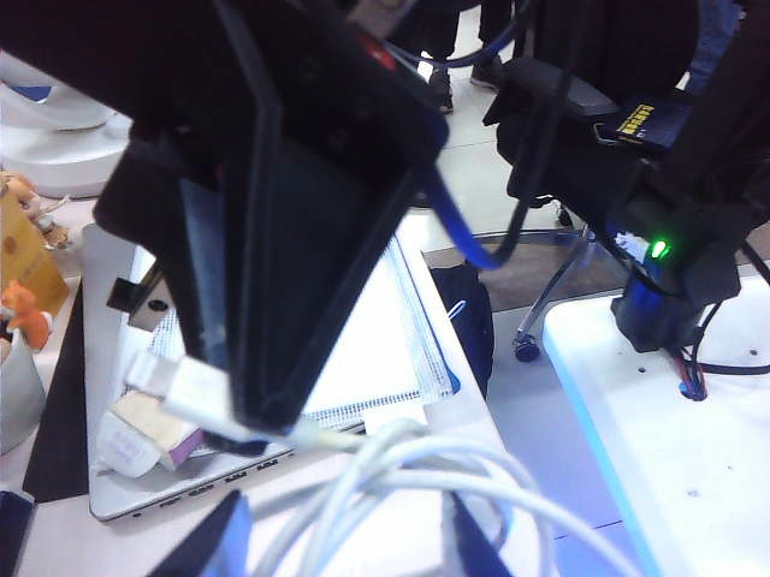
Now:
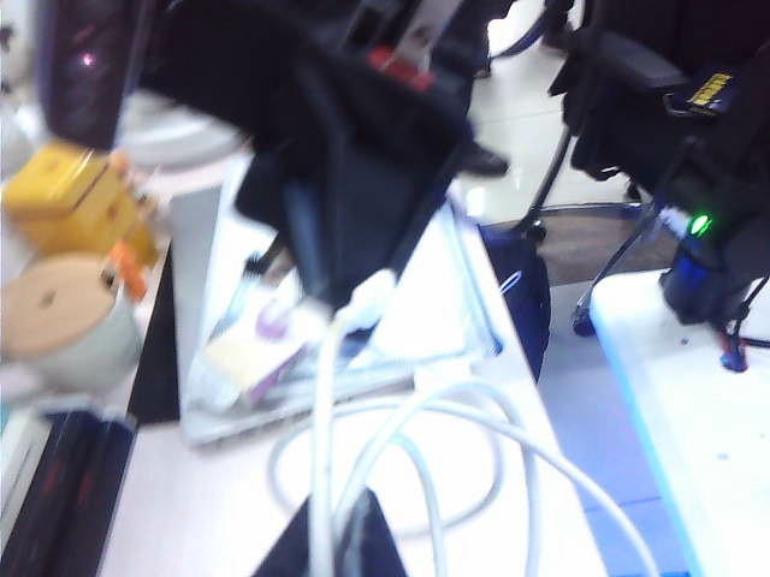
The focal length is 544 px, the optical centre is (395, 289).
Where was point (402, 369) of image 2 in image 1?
[350, 417]
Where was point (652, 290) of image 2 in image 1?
[605, 317]
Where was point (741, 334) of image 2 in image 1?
[699, 360]
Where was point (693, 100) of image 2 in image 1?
[621, 129]
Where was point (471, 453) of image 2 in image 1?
[430, 507]
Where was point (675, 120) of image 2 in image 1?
[607, 148]
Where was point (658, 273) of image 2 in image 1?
[609, 300]
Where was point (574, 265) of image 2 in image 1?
[513, 291]
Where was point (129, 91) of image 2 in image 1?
moved
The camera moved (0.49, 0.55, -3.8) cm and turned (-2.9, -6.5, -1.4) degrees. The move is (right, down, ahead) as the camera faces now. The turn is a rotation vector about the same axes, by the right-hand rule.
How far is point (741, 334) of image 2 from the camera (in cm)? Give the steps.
Match in image 1: (699, 360)
Lens distortion: small
With the camera's turn undone = (699, 360) rotated by (2.9, 6.5, 1.4) degrees = (782, 345)
Shift in x = 782 - 741 = 41 px
Pixels from centre = 782 - 395 = 387 px
Depth = (focal length × move right - pixels from centre × move ahead) / shift = (544 × 0.49 - 387 × (-3.8)) / 41 = (266.56 - (-1470.6)) / 41 = 1737.16 / 41 = 42.4 cm
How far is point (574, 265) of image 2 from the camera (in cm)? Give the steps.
Match in image 1: (513, 291)
Lens distortion: small
With the camera's turn undone = (513, 291) rotated by (2.9, 6.5, 1.4) degrees = (580, 267)
Shift in x = 580 - 574 = 6 px, too small to triangulate
Depth by eye ≈ 156.0 cm
